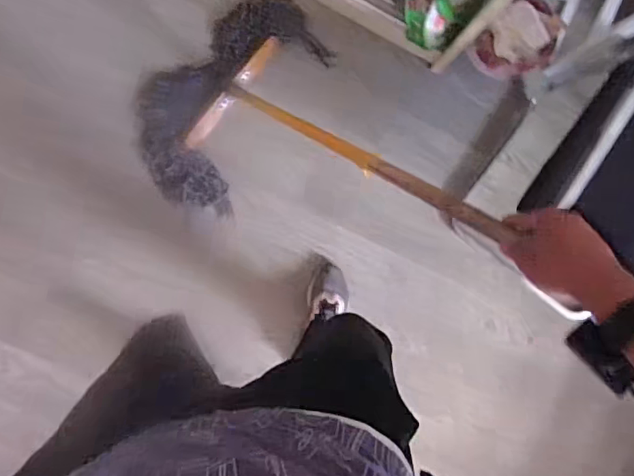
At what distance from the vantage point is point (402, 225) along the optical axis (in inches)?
62.30

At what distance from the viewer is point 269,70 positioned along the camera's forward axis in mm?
1464

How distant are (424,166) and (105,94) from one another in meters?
0.930

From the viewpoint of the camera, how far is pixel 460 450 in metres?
1.586

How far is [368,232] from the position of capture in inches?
63.02

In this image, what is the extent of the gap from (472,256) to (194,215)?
0.798 meters

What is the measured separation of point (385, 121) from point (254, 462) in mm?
1267

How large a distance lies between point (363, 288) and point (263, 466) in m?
1.307

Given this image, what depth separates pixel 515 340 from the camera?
1.487 m

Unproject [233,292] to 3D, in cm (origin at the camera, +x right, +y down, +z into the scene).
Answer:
(-22.5, 14.7, 154.7)

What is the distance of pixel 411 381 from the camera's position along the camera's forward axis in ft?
5.411

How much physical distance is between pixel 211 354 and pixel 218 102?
0.705 metres

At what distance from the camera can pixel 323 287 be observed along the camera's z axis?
1.442 metres

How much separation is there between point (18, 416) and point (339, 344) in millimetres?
951

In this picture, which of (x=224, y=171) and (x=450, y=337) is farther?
(x=450, y=337)

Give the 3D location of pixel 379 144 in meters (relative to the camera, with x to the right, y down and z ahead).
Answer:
(0.187, -0.278, 1.521)

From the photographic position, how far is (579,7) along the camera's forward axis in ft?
4.926

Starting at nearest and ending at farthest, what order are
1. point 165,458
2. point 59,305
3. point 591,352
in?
1. point 165,458
2. point 591,352
3. point 59,305

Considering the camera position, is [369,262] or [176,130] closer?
[176,130]

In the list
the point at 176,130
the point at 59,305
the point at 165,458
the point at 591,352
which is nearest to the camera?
the point at 165,458

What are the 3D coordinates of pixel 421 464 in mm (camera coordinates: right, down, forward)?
(319, 670, 1614)

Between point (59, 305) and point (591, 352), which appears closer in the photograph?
point (591, 352)

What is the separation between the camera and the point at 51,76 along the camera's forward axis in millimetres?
1556
